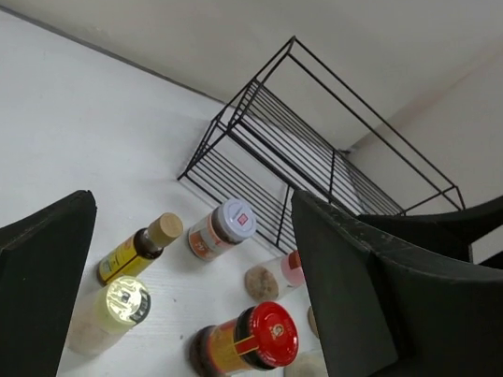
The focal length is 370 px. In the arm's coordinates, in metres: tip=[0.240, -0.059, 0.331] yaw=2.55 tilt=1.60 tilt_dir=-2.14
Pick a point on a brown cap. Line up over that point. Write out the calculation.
Brown cap: at (165, 229)
Where the gripper would land: (16, 358)
Offset right in the image ≈ 0.078 m
Offset up in the image ≈ 0.097 m
Image right, in the arm's axes = (cos(yaw), sin(yaw)) = (cos(2.55), sin(2.55)) = (-0.830, 0.558)
Image up, in the arm's axes = (-sin(yaw), cos(yaw)) = (-0.558, -0.830)
Move = offset right * image right + offset up * image up = 0.078 * (-0.830, 0.558) + 0.097 * (-0.558, -0.830) = (-0.119, -0.037) m
New position = tip + move = (0.240, -0.059) + (-0.119, -0.037) = (0.121, -0.096) m
Distance to move = sqrt((-0.119)^2 + (-0.037)^2) = 0.125 m
Lined up before moving (within 0.02 m)? 0.125 >= 0.02, so no
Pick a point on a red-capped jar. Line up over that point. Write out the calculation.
Red-capped jar: at (258, 340)
Where the gripper would land: (16, 358)
Offset right in the image ≈ 0.211 m
Offset up in the image ≈ 0.020 m
Image right, in the arm's axes = (cos(yaw), sin(yaw)) = (cos(2.55), sin(2.55)) = (-0.830, 0.558)
Image up, in the arm's axes = (-sin(yaw), cos(yaw)) = (-0.558, -0.830)
Move = offset right * image right + offset up * image up = 0.211 * (-0.830, 0.558) + 0.020 * (-0.558, -0.830) = (-0.186, 0.101) m
New position = tip + move = (0.240, -0.059) + (-0.186, 0.101) = (0.054, 0.042) m
Distance to move = sqrt((-0.186)^2 + 0.101^2) = 0.212 m
Lined up before moving (within 0.02 m)? 0.212 >= 0.02, so no
